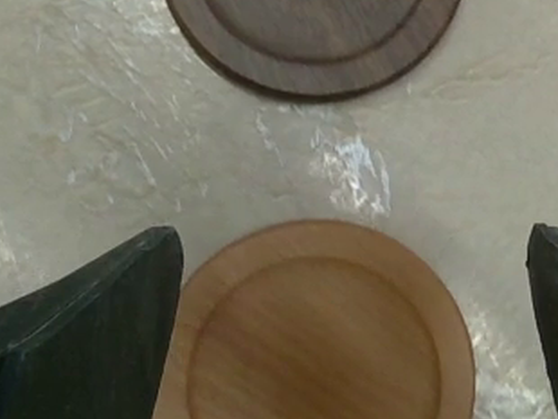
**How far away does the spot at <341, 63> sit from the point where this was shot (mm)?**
199 mm.

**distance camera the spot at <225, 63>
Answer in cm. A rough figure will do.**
20 cm.

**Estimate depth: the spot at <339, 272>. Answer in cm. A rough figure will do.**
20 cm.

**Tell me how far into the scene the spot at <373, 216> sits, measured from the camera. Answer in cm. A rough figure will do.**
20 cm.

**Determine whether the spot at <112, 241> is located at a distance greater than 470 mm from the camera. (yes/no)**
No.

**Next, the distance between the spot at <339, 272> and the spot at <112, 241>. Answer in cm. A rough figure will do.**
6 cm.

